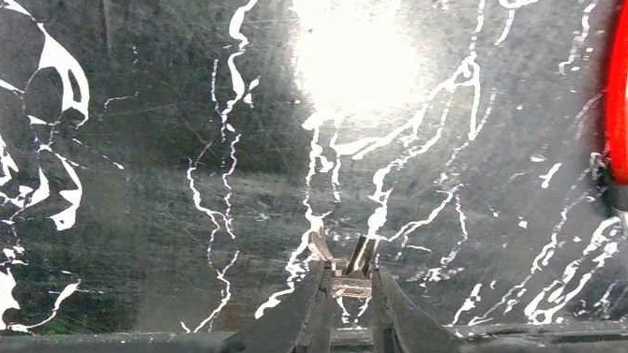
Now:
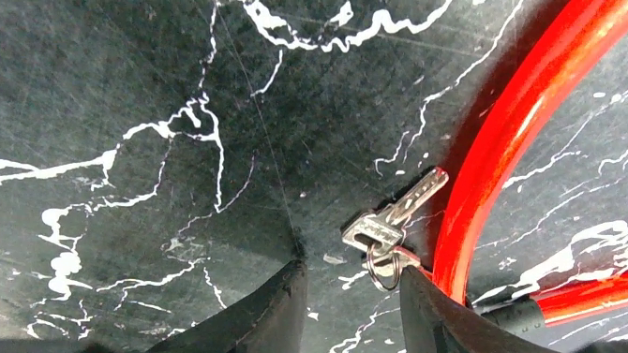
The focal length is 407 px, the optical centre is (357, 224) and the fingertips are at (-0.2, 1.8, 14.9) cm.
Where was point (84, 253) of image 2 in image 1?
[390, 205]
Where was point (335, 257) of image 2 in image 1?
[538, 157]
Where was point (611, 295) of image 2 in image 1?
out of view
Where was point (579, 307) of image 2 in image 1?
out of view
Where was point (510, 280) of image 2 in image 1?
out of view
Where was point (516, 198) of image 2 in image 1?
out of view
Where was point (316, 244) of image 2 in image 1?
[527, 148]
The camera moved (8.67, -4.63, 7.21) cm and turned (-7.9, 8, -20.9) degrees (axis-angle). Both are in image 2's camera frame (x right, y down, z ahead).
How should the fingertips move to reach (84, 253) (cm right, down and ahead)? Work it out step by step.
In image 1: (390, 205)
Lens distortion: small
Corrected for the turn = (390, 205) rotated by (7.9, -8, 20.9) degrees = (349, 152)
Parallax in x = 349 − 84 = 265 px
Pixels from centre = 349 − 357 = -8 px
Depth = (focal length × move right − pixels from centre × move ahead) / parallax = (407 × 8.67 − (-8) × 7.21) / 265 = (3528.69 − (-57.68)) / 265 = 3586.37 / 265 = 13.5 cm
Right of the camera = (x − centre x) × depth / focal length = (84 − 357) × 13.5 / 407 = -9.1 cm
Down from the camera = (y − centre y) × depth / focal length = (253 − 224) × 13.5 / 407 = 1.0 cm
Offset = (right, down, depth) − fingertips = (-9.1, 1.0, 13.5) − (-0.2, 1.8, 14.9) = (-8.9, -0.8, -1.4) cm
If I closed now, would that point be between the fingertips? no
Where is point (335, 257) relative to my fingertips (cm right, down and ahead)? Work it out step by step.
In image 1: (538, 157)
Lens distortion: small
Corrected for the turn = (538, 157) rotated by (7.9, -8, 20.9) degrees = (499, 162)
Parallax in x = 499 − 335 = 164 px
Pixels from centre = 499 − 357 = 142 px
Depth = (focal length × move right − pixels from centre × move ahead) / parallax = (407 × 8.67 − 142 × 7.21) / 164 = (3528.69 − 1023.82) / 164 = 2504.87 / 164 = 15.3 cm
Right of the camera = (x − centre x) × depth / focal length = (335 − 357) × 15.3 / 407 = -0.8 cm
Down from the camera = (y − centre y) × depth / focal length = (257 − 224) × 15.3 / 407 = 1.2 cm
Offset = (right, down, depth) − fingertips = (-0.8, 1.2, 15.3) − (-0.2, 1.8, 14.9) = (-0.6, -0.6, 0.4) cm
If I closed now, would that point be between the fingertips? maybe
